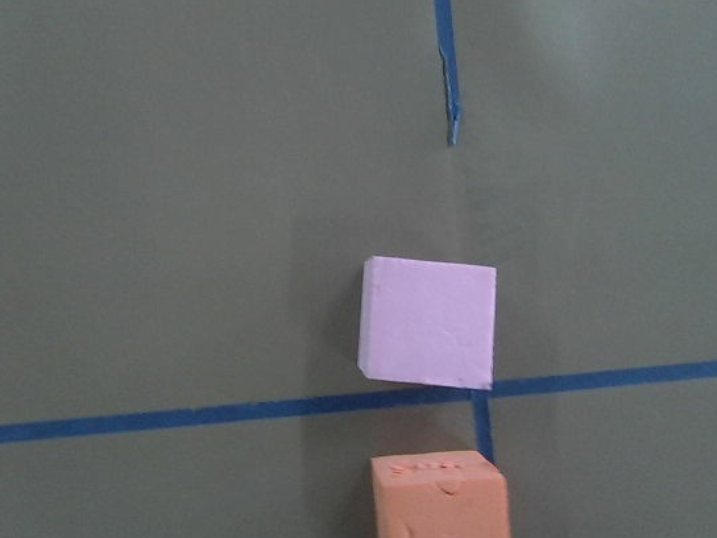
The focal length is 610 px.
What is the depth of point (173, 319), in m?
0.347
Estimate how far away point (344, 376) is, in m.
0.352
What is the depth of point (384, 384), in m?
0.353
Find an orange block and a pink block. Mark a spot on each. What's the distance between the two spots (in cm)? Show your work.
Orange block: pixel (442, 500), depth ≈ 29.2 cm
Pink block: pixel (427, 311), depth ≈ 30.0 cm
Gap across the image ≈ 8.9 cm
Depth gap = 30.0 - 29.2 = 0.8 cm
Total distance = sqrt(gap across the image^2 + depth gap^2) = sqrt(8.9^2 + 0.8^2) = 8.9 cm
